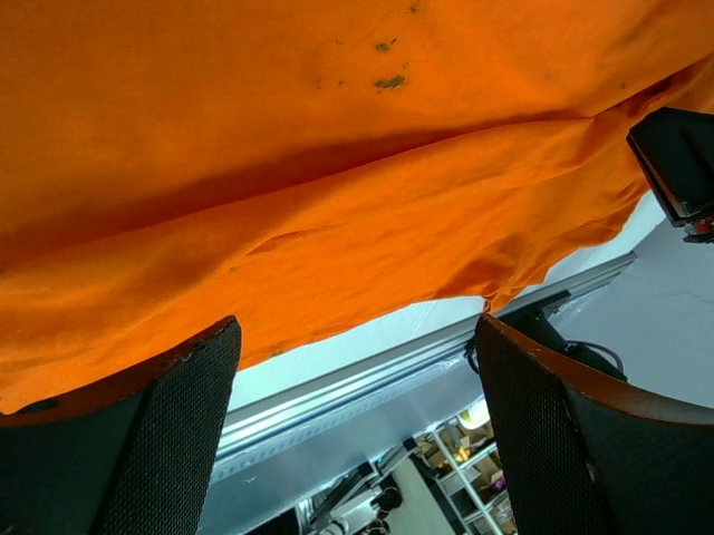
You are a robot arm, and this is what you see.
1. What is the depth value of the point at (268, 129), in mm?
150
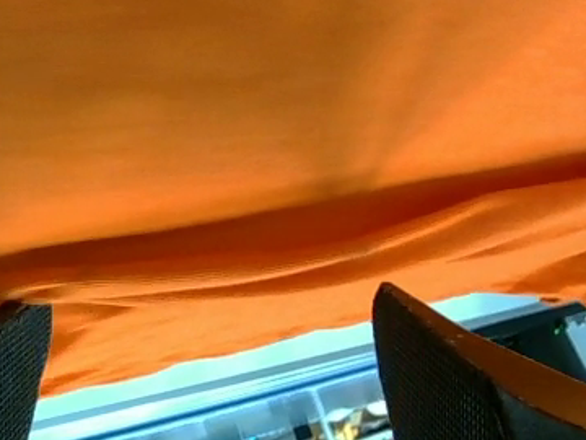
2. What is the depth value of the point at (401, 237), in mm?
164
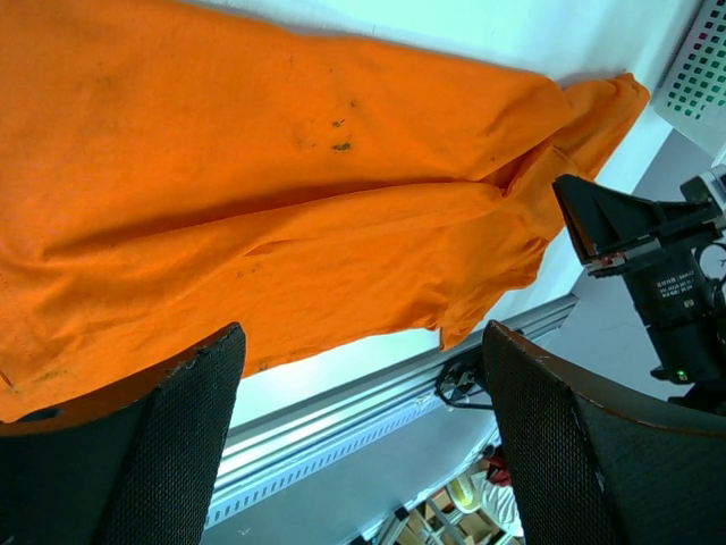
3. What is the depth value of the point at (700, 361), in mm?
366
